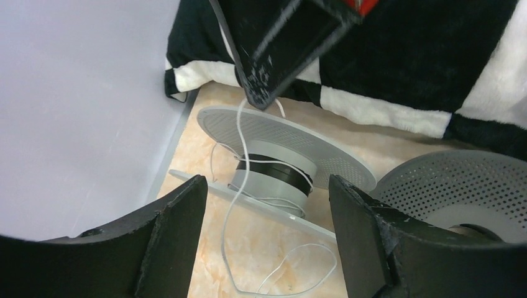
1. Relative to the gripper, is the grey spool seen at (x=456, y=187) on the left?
no
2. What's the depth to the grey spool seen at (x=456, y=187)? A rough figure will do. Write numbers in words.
twenty-five centimetres
